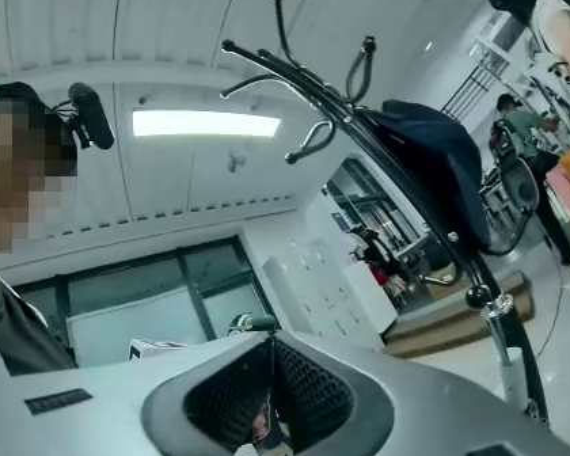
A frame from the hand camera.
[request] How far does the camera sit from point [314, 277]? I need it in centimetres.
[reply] 246.9 centimetres.
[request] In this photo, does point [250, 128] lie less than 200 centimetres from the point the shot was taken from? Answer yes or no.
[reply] Yes.
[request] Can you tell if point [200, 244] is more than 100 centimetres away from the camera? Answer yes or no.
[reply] Yes.
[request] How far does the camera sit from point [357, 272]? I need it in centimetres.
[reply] 283.0 centimetres.
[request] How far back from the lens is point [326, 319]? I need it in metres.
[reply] 2.207 metres.
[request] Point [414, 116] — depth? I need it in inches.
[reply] 9.8 inches.
